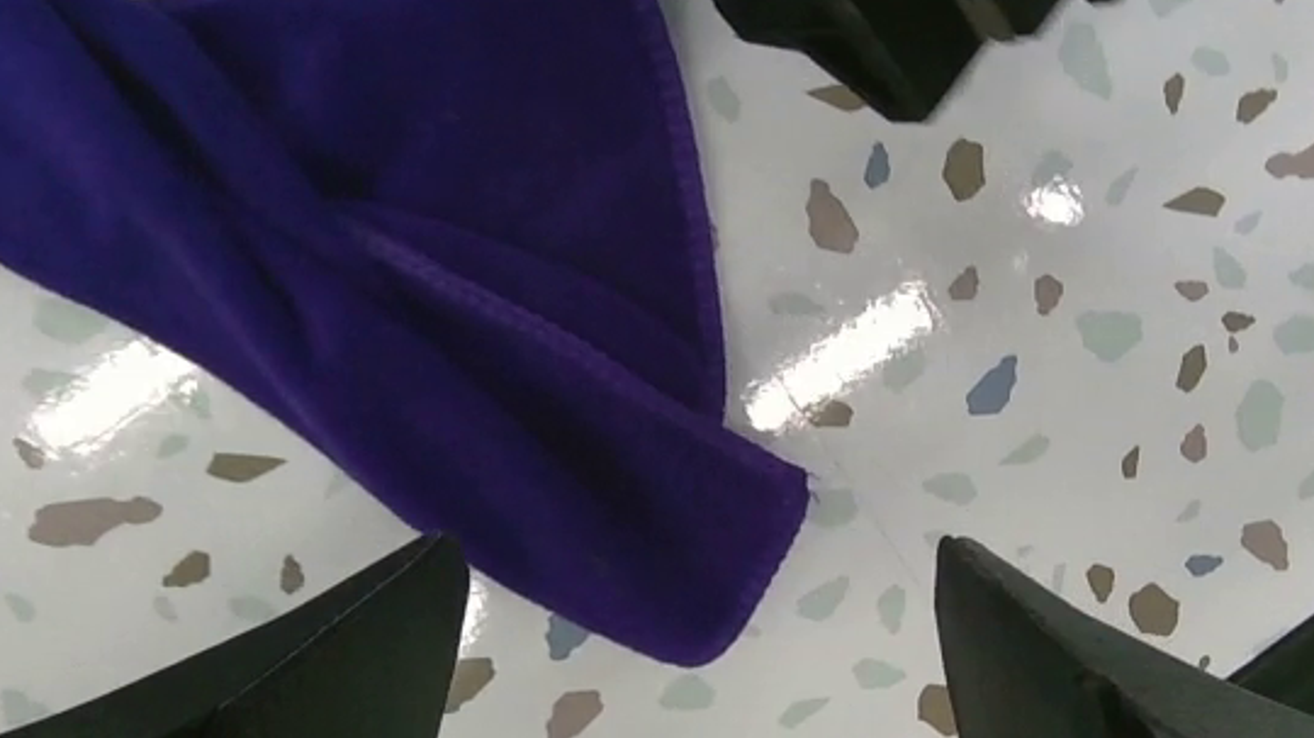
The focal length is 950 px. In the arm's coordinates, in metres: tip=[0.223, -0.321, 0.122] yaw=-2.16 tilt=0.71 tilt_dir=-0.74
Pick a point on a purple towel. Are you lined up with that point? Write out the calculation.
Purple towel: at (388, 186)
Where the gripper would land if lowered vertically: (664, 447)
Gap right in the picture ≈ -0.065 m
Gap up in the picture ≈ 0.063 m
Picture right, in the arm's axes = (cos(yaw), sin(yaw)) = (cos(-2.16), sin(-2.16)) = (-0.556, -0.831)
Picture up, in the arm's axes = (-sin(yaw), cos(yaw)) = (0.831, -0.556)
Move = gap right · picture right + gap up · picture up = -0.065 · (-0.556, -0.831) + 0.063 · (0.831, -0.556) = (0.088, 0.019) m
Target = tip + move = (0.223, -0.321) + (0.088, 0.019) = (0.311, -0.302) m
Length of the move = √(0.088² + 0.019²) = 0.090 m
Lined up (within 0.02 m)? 0.090 ≥ 0.02, so no
